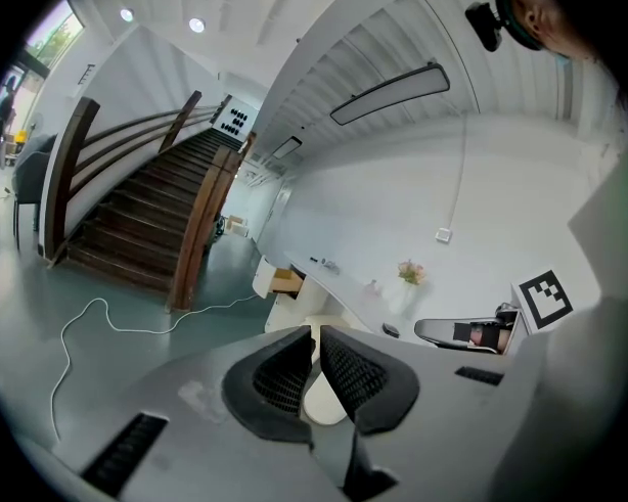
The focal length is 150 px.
Operator: What's the camera depth reading for the spot at pixel [264, 235], in centimeters?
Robot: About 378 centimeters.
Operator: What's the camera depth reading for the spot at pixel [243, 254], in centimeters?
Robot: About 317 centimeters.
Operator: What's the camera depth reading for the spot at pixel [220, 188], in centimeters?
Robot: About 92 centimeters.
Operator: What's the camera depth reading for the spot at pixel [269, 209], in centimeters?
Robot: About 419 centimeters.
Operator: What's the camera depth reading for the spot at pixel [238, 182], in centimeters?
Robot: About 602 centimeters.
Operator: What's the camera depth reading for the spot at pixel [342, 131], in centimeters?
Robot: About 195 centimeters.
